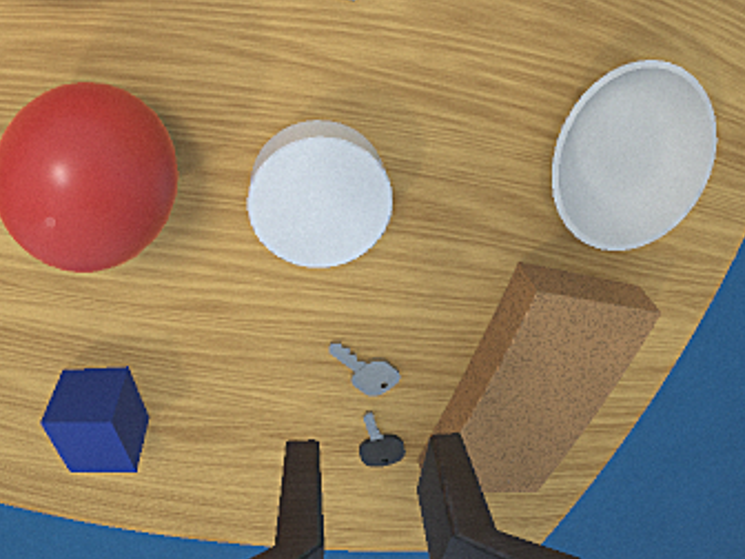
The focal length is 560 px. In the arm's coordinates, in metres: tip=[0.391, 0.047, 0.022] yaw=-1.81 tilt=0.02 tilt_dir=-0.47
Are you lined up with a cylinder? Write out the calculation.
Cylinder: pixel (320, 194)
Going straight down, the gripper lands at: (335, 222)
Error right in the image ≈ -0.005 m
Error up in the image ≈ 0.012 m
Image right, in the arm's axes = (cos(yaw), sin(yaw)) = (cos(-1.81), sin(-1.81)) = (-0.237, -0.972)
Image up, in the arm's axes = (-sin(yaw), cos(yaw)) = (0.972, -0.237)
Move = error right × image right + error up × image up = -0.005 × (-0.237, -0.972) + 0.012 × (0.972, -0.237) = (0.013, 0.002) m
New position = tip + move = (0.391, 0.047) + (0.013, 0.002) = (0.404, 0.049) m
Length of the move = √(0.013² + 0.002²) = 0.013 m
Lined up (within 0.02 m)? 0.013 < 0.02, so yes
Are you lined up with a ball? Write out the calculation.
Ball: pixel (85, 176)
Going straight down, the gripper lands at: (335, 222)
Error right in the image ≈ -0.076 m
Error up in the image ≈ 0.039 m
Image right, in the arm's axes = (cos(yaw), sin(yaw)) = (cos(-1.81), sin(-1.81)) = (-0.237, -0.972)
Image up, in the arm's axes = (-sin(yaw), cos(yaw)) = (0.972, -0.237)
Move = error right × image right + error up × image up = -0.076 × (-0.237, -0.972) + 0.039 × (0.972, -0.237) = (0.056, 0.065) m
New position = tip + move = (0.391, 0.047) + (0.056, 0.065) = (0.447, 0.112) m
Length of the move = √(0.056² + 0.065²) = 0.086 m
Lined up (within 0.02 m)? 0.086 ≥ 0.02, so no
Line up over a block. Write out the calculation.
Block: pixel (96, 420)
Going straight down, the gripper lands at: (335, 222)
Error right in the image ≈ -0.109 m
Error up in the image ≈ -0.093 m
Image right, in the arm's axes = (cos(yaw), sin(yaw)) = (cos(-1.81), sin(-1.81)) = (-0.237, -0.972)
Image up, in the arm's axes = (-sin(yaw), cos(yaw)) = (0.972, -0.237)
Move = error right × image right + error up × image up = -0.109 × (-0.237, -0.972) + (-0.093) × (0.972, -0.237) = (-0.065, 0.128) m
New position = tip + move = (0.391, 0.047) + (-0.065, 0.128) = (0.326, 0.175) m
Length of the move = √((-0.065)² + 0.128²) = 0.144 m
Already lined up (within 0.02 m)? 0.144 ≥ 0.02, so no
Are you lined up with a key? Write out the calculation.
Key: pixel (366, 371)
Going straight down, the gripper lands at: (335, 222)
Error right in the image ≈ 0.021 m
Error up in the image ≈ -0.093 m
Image right, in the arm's axes = (cos(yaw), sin(yaw)) = (cos(-1.81), sin(-1.81)) = (-0.237, -0.972)
Image up, in the arm's axes = (-sin(yaw), cos(yaw)) = (0.972, -0.237)
Move = error right × image right + error up × image up = 0.021 × (-0.237, -0.972) + (-0.093) × (0.972, -0.237) = (-0.095, 0.002) m
New position = tip + move = (0.391, 0.047) + (-0.095, 0.002) = (0.296, 0.049) m
Length of the move = √((-0.095)² + 0.002²) = 0.095 m
Lined up (within 0.02 m)? 0.095 ≥ 0.02, so no
